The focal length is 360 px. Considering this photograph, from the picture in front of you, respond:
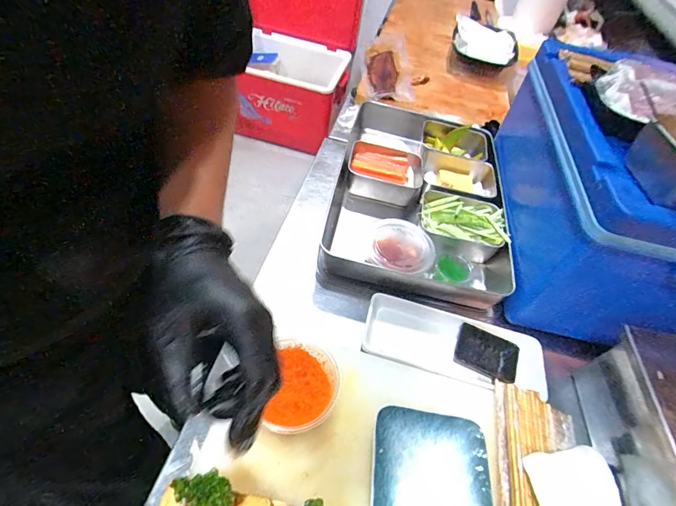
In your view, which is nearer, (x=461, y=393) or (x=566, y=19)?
(x=461, y=393)

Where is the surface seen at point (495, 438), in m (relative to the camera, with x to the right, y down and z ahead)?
(0.179, 0.210, 0.413)

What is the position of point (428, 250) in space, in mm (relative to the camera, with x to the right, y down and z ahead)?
(135, -4, 545)

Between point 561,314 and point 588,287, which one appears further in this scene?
point 561,314

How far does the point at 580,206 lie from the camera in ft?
1.38

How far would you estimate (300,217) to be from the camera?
75.6 cm

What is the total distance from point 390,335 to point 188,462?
11.19 inches

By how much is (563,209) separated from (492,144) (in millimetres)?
306

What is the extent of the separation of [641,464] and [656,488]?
1.08 inches

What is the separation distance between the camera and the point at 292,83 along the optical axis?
1920 millimetres

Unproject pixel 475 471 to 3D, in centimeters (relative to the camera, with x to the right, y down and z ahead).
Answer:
(14.5, 23.1, 38.4)

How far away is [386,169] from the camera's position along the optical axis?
2.229ft

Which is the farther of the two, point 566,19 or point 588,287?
point 566,19

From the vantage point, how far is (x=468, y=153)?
2.460 ft

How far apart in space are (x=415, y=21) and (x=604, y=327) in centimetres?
113.2

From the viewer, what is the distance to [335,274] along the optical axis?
541mm

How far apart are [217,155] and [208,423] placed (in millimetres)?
292

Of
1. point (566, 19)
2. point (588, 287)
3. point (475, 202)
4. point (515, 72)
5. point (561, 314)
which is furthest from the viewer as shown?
point (566, 19)

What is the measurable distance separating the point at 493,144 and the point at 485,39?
22.00 inches

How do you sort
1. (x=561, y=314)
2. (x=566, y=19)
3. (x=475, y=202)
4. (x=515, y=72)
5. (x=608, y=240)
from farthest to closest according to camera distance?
1. (x=566, y=19)
2. (x=515, y=72)
3. (x=475, y=202)
4. (x=561, y=314)
5. (x=608, y=240)

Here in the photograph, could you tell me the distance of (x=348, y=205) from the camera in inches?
25.58

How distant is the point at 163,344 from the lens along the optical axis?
23.6cm

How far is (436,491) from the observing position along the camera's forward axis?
373 mm
